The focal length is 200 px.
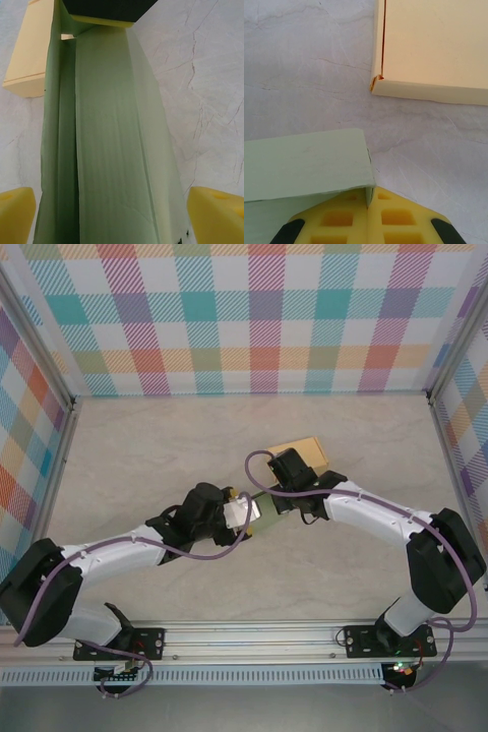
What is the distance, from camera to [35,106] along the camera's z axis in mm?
281

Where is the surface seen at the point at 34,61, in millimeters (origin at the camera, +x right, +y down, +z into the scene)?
(-111, -78, 247)

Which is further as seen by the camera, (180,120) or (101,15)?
(180,120)

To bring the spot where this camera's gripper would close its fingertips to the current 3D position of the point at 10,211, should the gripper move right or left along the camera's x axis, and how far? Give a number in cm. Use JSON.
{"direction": "left", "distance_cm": 3.6}

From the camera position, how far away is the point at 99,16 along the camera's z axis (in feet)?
0.336

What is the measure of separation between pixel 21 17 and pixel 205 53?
1.190 ft

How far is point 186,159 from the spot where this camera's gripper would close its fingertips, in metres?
0.111

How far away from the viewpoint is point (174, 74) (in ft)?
0.711

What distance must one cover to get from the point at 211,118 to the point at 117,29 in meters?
0.122

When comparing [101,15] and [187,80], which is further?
[187,80]

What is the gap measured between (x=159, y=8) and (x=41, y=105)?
20.3cm

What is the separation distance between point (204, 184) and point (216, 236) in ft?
0.349

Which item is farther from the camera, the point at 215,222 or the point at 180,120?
the point at 180,120

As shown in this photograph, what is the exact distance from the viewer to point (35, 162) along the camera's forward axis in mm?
247

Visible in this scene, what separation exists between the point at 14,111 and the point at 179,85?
24.0cm

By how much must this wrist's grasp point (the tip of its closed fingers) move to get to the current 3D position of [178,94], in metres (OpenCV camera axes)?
(0.062, -0.064, 0.115)

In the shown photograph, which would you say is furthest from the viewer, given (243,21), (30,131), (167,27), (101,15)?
(30,131)

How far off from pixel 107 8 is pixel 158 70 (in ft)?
0.447

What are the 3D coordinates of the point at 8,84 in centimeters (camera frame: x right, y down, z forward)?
(-15.0, -5.0, 25.4)

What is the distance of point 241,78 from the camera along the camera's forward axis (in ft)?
0.624

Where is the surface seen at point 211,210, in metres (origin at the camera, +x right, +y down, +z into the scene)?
(0.033, 0.033, 0.075)

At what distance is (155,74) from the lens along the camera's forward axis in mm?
226

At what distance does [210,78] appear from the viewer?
0.660 feet

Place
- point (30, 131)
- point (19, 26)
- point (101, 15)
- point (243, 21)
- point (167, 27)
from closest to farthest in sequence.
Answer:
point (101, 15)
point (243, 21)
point (167, 27)
point (30, 131)
point (19, 26)

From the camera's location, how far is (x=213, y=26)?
21.9 cm

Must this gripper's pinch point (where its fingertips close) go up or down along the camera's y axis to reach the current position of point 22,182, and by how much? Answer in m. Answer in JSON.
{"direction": "down", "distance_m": 0.041}

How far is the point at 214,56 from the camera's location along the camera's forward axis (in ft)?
0.680
